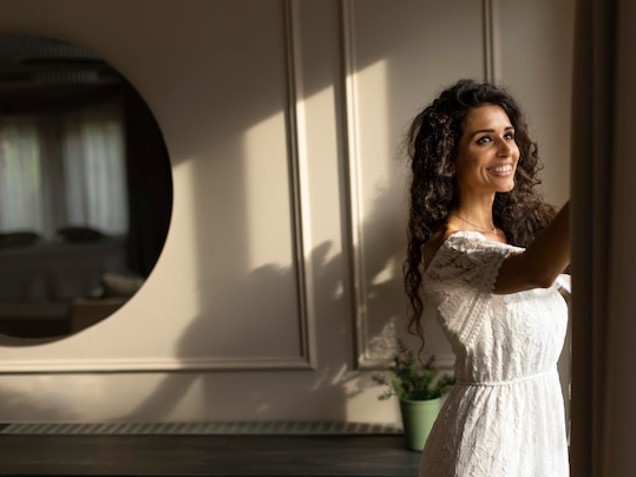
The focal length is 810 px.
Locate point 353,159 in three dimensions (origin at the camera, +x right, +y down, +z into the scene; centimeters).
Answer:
(12, -26, 265)

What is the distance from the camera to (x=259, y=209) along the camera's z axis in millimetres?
2757

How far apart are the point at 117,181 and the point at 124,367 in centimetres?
66

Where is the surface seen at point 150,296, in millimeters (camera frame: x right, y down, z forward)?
(-587, 205, 2857)

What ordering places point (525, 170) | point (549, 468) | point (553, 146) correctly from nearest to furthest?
point (549, 468) < point (525, 170) < point (553, 146)

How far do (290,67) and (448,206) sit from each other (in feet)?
3.76

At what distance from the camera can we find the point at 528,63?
8.34ft

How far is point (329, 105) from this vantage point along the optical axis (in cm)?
267

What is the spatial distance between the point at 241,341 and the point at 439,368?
2.26ft

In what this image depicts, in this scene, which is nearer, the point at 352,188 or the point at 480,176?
the point at 480,176

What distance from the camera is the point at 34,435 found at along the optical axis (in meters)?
2.86

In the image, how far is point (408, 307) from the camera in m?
2.66

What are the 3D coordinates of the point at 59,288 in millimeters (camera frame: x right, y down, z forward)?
(-928, 180, 2934)

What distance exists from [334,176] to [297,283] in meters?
0.39

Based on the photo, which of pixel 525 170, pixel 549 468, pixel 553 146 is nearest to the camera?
pixel 549 468

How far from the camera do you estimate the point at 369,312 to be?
273 centimetres

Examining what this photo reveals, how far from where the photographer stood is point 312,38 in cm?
266

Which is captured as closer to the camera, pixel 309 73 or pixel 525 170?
pixel 525 170

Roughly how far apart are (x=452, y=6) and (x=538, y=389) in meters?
1.42

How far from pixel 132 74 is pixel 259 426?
4.20ft

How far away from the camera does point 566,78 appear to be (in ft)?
8.26

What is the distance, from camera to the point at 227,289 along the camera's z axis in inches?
111

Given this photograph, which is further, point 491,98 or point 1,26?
point 1,26
